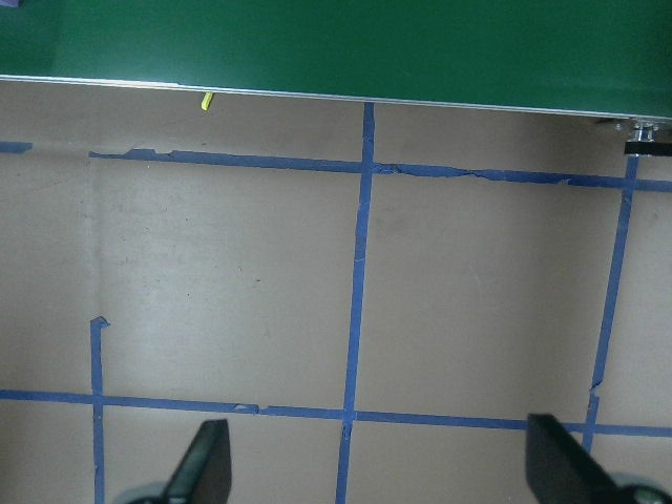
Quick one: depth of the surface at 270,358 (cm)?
47 centimeters

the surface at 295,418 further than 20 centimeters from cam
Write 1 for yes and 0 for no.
1

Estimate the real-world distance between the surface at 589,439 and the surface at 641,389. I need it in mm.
71 millimeters

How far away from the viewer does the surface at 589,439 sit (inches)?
19 inches

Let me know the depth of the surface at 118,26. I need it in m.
0.36 meters

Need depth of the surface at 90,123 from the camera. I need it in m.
0.44 meters

